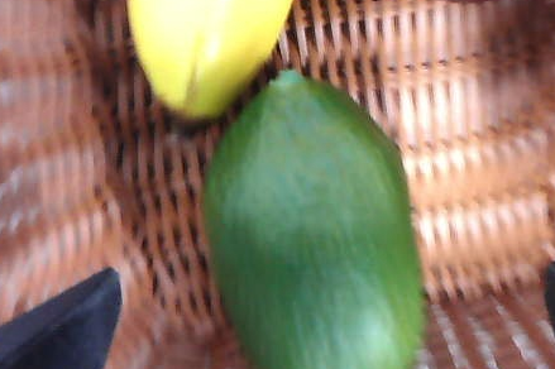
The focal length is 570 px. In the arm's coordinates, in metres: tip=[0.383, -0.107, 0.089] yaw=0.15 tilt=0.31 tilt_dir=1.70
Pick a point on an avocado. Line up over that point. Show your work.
Avocado: pixel (307, 205)
Going straight down, the gripper lands at: (340, 276)
Error right in the image ≈ -0.008 m
Error up in the image ≈ 0.015 m
Image right, in the arm's axes = (cos(yaw), sin(yaw)) = (cos(0.15), sin(0.15)) = (0.989, 0.149)
Image up, in the arm's axes = (-sin(yaw), cos(yaw)) = (-0.149, 0.989)
Move = error right × image right + error up × image up = -0.008 × (0.989, 0.149) + 0.015 × (-0.149, 0.989) = (-0.010, 0.014) m
New position = tip + move = (0.383, -0.107) + (-0.010, 0.014) = (0.373, -0.093) m
Distance to move = √((-0.010)² + 0.014²) = 0.017 m
Already lined up (within 0.02 m)? 0.017 < 0.02, so yes
